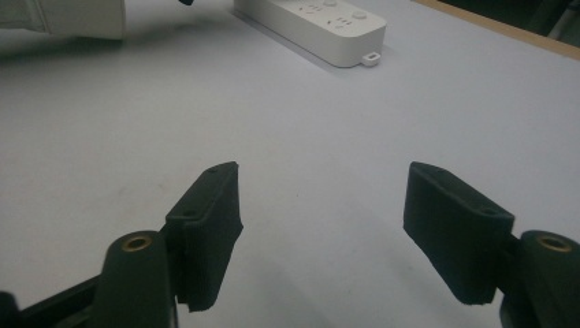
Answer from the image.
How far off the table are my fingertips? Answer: 2.4 in.
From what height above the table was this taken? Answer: 5.8 in.
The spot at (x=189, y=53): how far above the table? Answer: 0.0 in.
